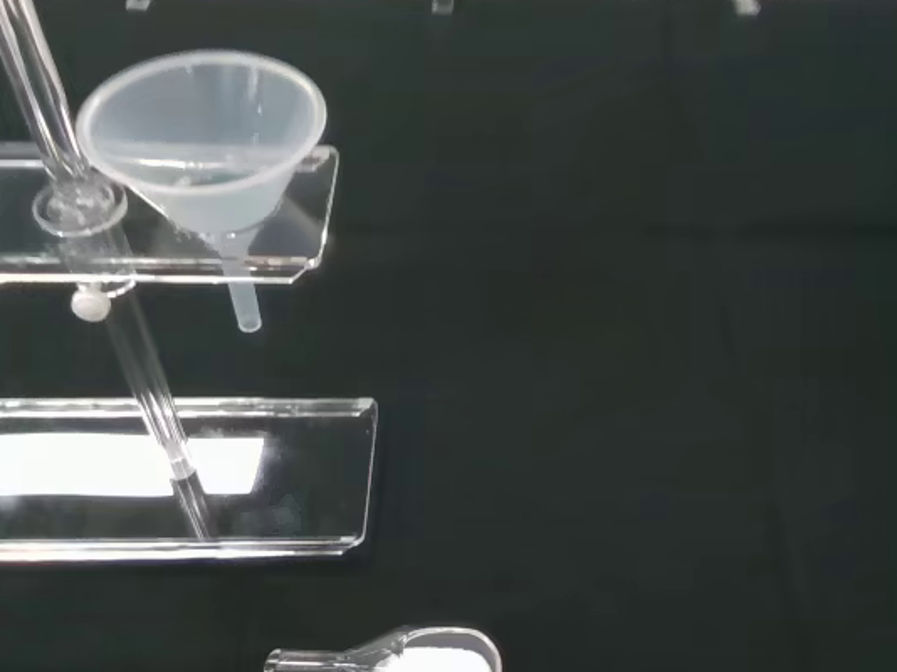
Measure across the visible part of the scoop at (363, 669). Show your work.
Physical size ≈ 10.9 cm
Edges: (264, 669), (503, 669)
Apparent size = 503 - 264 = 239 px
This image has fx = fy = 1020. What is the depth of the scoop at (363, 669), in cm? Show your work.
Distance = focal length × physical size / apparent size = 1020 × 10.9 / 239 = 46.5 cm
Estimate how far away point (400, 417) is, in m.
0.58
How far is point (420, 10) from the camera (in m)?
0.89
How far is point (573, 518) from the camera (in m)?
0.54
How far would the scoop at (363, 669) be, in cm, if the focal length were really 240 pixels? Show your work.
Distance = focal length × physical size / apparent size = 240 × 10.9 / 239 = 10.9 cm
